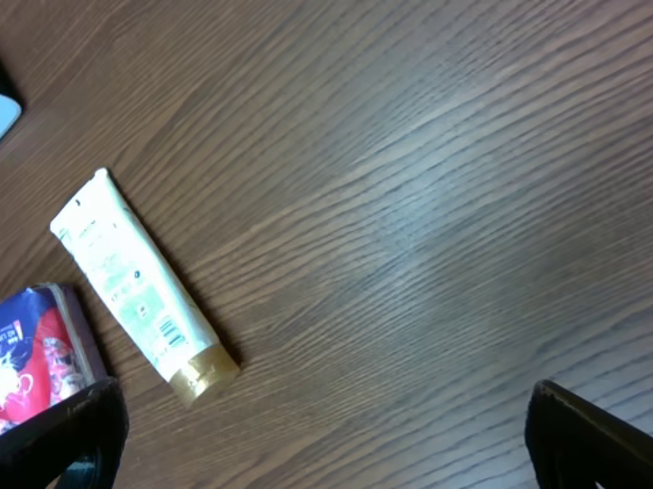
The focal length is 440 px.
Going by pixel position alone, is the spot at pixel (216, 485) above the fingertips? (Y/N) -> N.
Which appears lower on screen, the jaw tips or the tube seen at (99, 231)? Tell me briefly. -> The jaw tips are lower in the image.
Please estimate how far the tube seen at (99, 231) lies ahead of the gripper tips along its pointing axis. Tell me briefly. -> 26.5 centimetres or so.
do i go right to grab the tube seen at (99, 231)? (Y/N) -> N.
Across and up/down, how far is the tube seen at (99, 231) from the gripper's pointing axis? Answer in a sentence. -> Move the gripper 18.9 centimetres to the left and 7.3 centimetres down.
